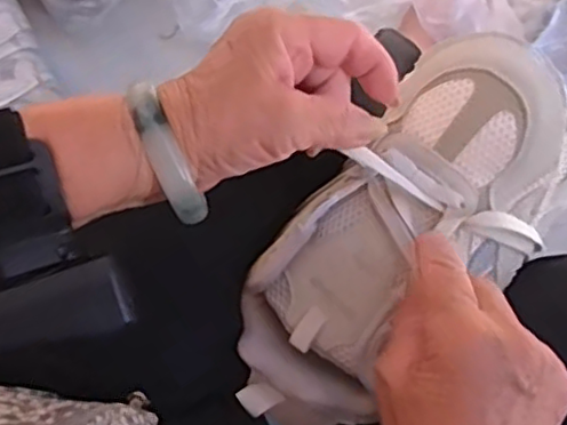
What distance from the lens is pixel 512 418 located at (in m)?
0.28

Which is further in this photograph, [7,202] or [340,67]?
[340,67]

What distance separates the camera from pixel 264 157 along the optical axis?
0.31 metres

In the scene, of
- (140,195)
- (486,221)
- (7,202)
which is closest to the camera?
(7,202)

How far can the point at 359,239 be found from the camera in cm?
37.9

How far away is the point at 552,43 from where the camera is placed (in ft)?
2.32

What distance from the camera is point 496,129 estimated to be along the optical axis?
0.36m

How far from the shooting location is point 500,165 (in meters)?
0.37

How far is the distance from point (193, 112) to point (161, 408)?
0.15m

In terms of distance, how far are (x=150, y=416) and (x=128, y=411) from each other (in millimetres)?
11

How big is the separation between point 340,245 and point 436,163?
0.214 ft

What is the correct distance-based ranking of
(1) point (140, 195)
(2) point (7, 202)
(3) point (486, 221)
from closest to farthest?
(2) point (7, 202)
(1) point (140, 195)
(3) point (486, 221)

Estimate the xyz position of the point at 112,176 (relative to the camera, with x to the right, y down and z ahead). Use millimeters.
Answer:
(-68, -14, 292)

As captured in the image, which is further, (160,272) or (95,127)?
(160,272)

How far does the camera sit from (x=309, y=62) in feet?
1.06

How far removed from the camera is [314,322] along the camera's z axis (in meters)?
0.38

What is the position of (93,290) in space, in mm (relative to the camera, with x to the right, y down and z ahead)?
(-77, 32, 300)

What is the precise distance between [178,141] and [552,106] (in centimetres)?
19.0

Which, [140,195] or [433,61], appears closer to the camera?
[140,195]

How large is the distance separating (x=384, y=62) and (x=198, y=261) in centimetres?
14.4

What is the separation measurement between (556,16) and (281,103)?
49.3cm

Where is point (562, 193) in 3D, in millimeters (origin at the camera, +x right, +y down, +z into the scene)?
(178, -12, 458)

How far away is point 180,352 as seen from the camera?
397 millimetres
